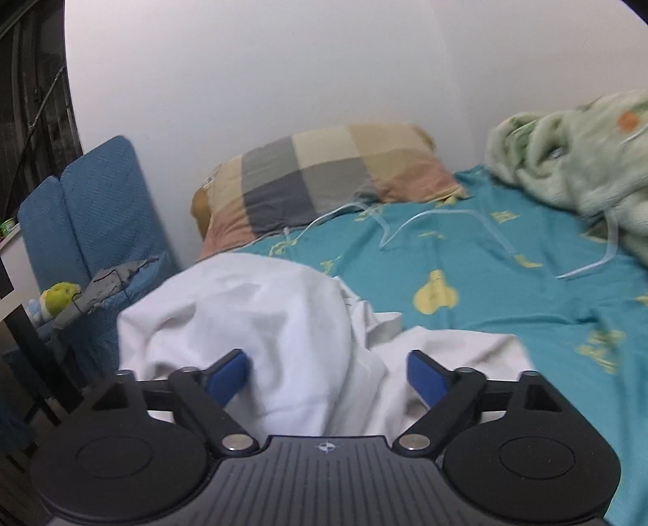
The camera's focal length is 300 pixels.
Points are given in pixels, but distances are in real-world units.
| pixel (526,86) distance from pixel (389,468) | 106.6 centimeters. |
| pixel (103,278) depth (from camera) | 79.7 centimeters. |
| proximity winner pixel (526,86) vs pixel (252,64) | Pixel (526,86). |
| pixel (263,38) distance from viewpoint | 80.0 centimeters. |
| closer one (pixel (450,291), pixel (243,200)) | Pixel (450,291). |
| 3D distance between pixel (263,38) and pixel (450,291) | 107.5 centimeters. |
| pixel (389,468) depth | 5.2 centimeters. |
| line length pixel (243,200) to pixel (252,64) | 56.1 centimeters. |
